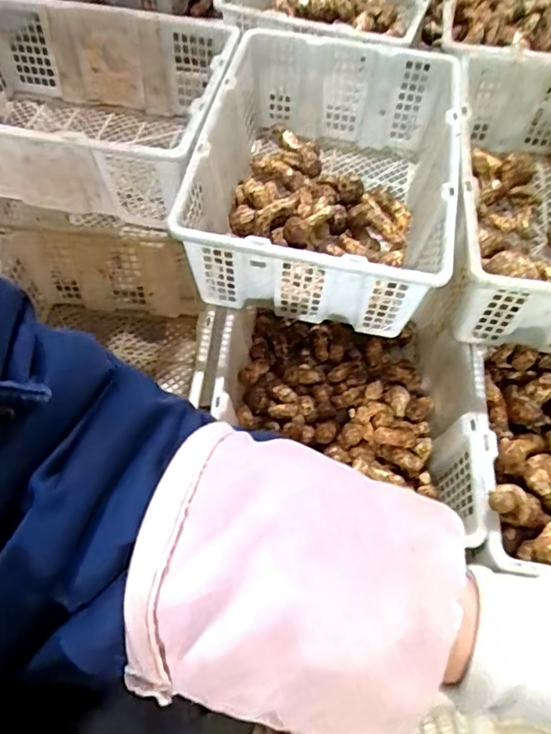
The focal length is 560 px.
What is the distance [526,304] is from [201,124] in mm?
513

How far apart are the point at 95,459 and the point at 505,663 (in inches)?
7.15

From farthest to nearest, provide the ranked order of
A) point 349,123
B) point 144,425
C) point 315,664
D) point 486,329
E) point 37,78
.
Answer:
point 37,78 → point 349,123 → point 486,329 → point 144,425 → point 315,664

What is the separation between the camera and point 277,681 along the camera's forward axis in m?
0.216

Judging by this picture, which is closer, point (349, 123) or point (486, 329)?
point (486, 329)

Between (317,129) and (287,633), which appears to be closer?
(287,633)

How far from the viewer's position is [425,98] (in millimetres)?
954

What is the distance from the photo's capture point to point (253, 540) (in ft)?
0.728

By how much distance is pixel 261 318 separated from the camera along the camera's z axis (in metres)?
1.006

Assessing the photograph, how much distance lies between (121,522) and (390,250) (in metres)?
0.721

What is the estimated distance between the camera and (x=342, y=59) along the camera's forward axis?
94.6cm

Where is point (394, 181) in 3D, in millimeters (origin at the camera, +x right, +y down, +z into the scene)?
(208, -324, 977)

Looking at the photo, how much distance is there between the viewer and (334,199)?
35.79 inches

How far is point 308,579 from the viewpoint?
0.699ft

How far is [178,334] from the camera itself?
1.010m

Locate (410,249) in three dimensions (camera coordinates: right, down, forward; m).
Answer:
(0.203, -0.176, 0.836)

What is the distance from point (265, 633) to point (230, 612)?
1.6 cm

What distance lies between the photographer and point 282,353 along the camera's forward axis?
3.137 ft

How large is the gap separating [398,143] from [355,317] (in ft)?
1.358

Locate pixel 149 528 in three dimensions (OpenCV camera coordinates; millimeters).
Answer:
(-51, 66, 227)

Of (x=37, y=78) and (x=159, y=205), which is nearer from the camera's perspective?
(x=159, y=205)

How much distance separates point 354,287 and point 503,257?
21.2 cm

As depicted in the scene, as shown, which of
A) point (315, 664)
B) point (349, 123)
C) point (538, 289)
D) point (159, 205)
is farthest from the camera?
point (349, 123)
